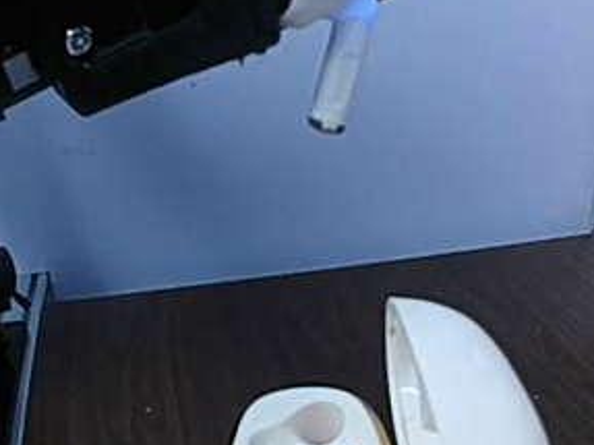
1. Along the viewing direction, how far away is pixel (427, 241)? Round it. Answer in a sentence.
The range from the camera to pixel (427, 241) is 85 centimeters.
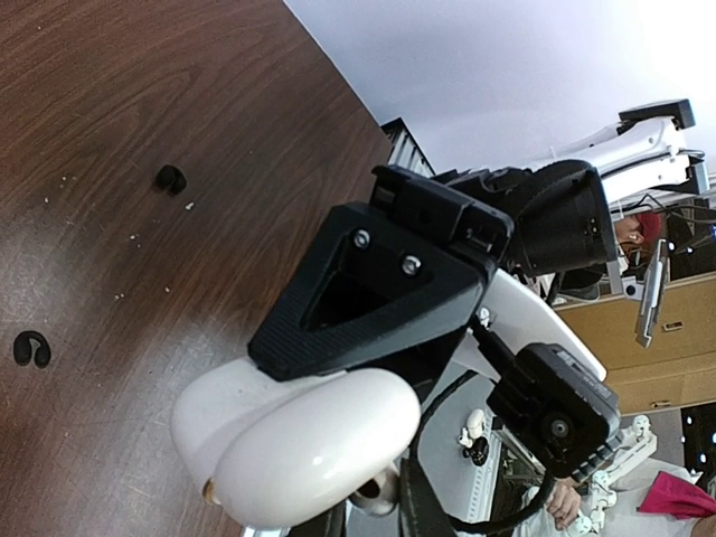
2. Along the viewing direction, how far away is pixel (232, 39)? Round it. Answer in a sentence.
The range from the camera to pixel (232, 39) is 36 centimeters.
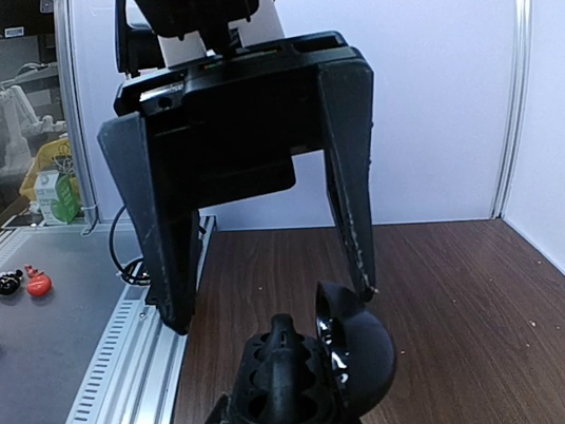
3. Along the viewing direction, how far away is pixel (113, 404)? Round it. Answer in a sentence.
The range from the camera to pixel (113, 404) is 35 centimeters.
